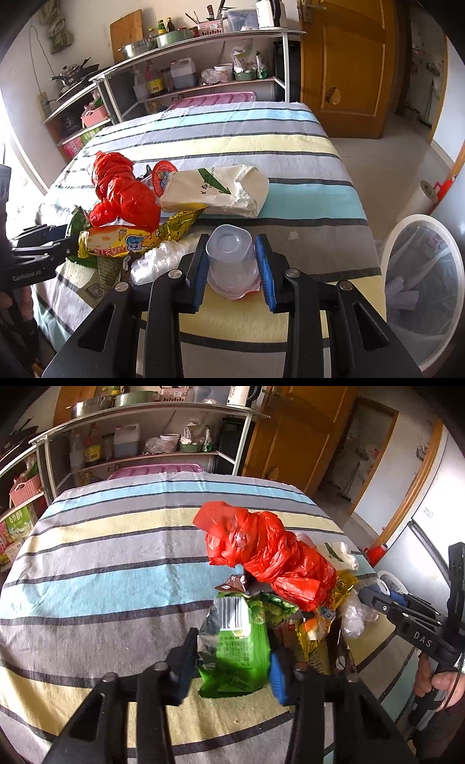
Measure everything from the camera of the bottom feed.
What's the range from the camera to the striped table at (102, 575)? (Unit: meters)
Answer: Approx. 0.137 meters
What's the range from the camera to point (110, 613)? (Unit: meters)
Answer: Approx. 0.119 meters
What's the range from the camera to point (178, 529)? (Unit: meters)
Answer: Approx. 0.195 meters
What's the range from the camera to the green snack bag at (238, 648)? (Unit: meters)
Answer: Approx. 0.092 meters
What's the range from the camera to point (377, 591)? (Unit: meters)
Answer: Approx. 0.145 meters
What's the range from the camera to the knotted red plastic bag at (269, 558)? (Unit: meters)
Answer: Approx. 0.119 meters
